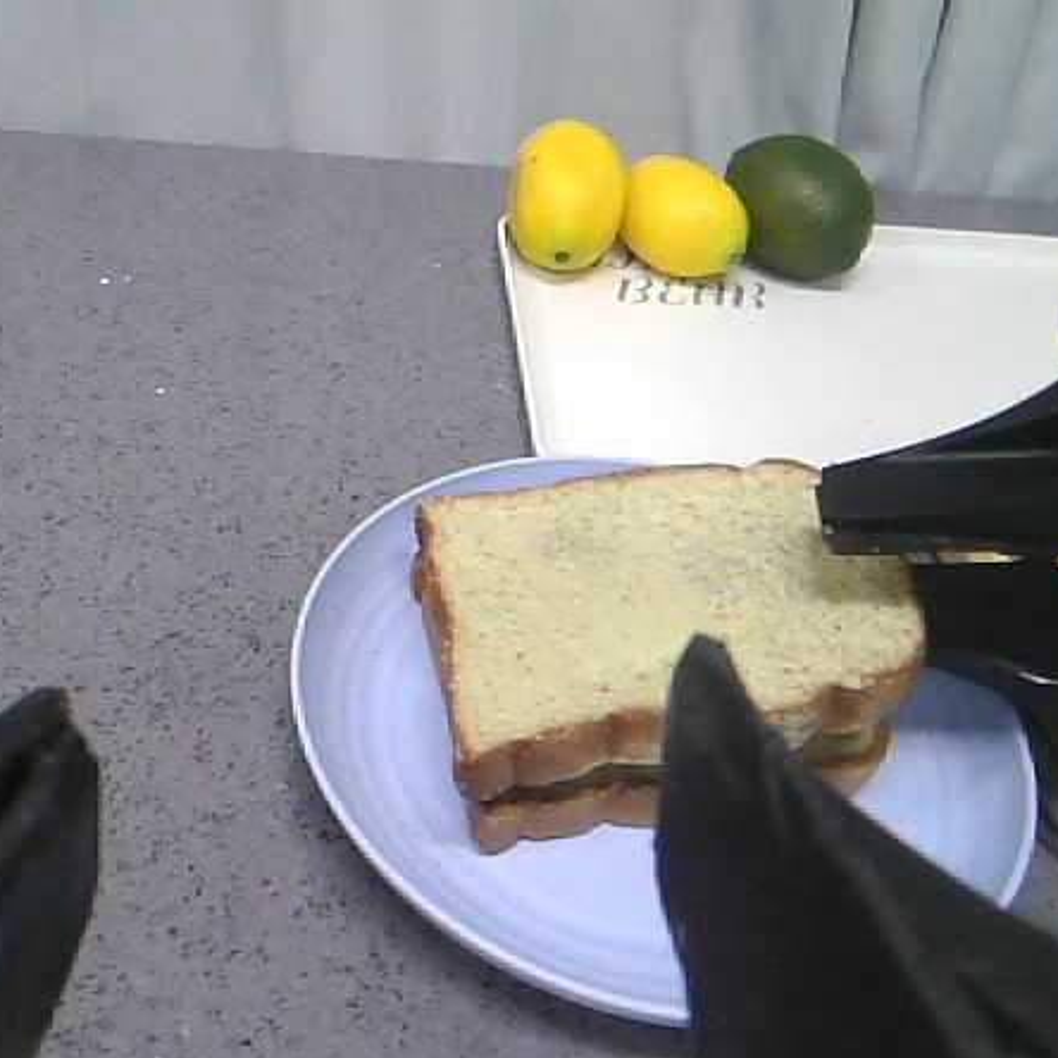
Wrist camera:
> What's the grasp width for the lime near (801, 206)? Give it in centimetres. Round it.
6 centimetres, roughly.
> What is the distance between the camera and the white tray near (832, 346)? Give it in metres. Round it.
The depth is 0.59 metres.
